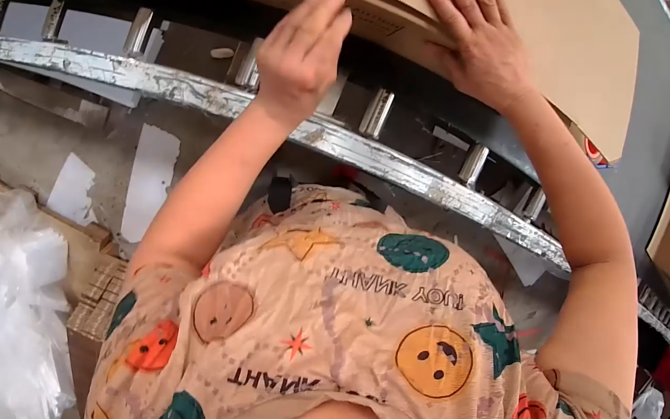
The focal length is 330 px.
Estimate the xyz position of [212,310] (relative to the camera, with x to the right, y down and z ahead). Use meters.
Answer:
(-0.077, 0.065, 0.191)

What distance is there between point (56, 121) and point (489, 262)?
2.308 metres

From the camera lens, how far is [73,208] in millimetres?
1185

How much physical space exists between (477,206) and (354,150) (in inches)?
10.05

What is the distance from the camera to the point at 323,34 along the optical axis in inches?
10.11

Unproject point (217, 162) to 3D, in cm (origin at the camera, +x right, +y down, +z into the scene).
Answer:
(-11.4, -4.7, 30.1)

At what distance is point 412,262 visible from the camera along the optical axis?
223mm

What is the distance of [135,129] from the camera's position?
1.104 meters

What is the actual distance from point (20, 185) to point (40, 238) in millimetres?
457

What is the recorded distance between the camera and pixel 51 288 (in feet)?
3.499

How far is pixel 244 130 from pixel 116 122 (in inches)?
45.15

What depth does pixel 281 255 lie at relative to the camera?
216 mm

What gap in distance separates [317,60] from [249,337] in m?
0.224

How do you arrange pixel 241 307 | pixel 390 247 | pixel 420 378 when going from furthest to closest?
1. pixel 390 247
2. pixel 241 307
3. pixel 420 378

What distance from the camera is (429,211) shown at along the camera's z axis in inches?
57.92

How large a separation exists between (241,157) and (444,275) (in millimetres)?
219

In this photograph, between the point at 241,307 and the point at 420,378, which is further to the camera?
the point at 241,307

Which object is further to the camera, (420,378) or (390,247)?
(390,247)

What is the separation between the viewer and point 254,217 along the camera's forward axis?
449mm

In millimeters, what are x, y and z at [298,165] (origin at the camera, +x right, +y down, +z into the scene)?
(-142, -173, 1255)

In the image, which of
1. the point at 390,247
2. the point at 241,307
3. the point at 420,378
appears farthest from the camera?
the point at 390,247

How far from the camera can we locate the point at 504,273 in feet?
5.614
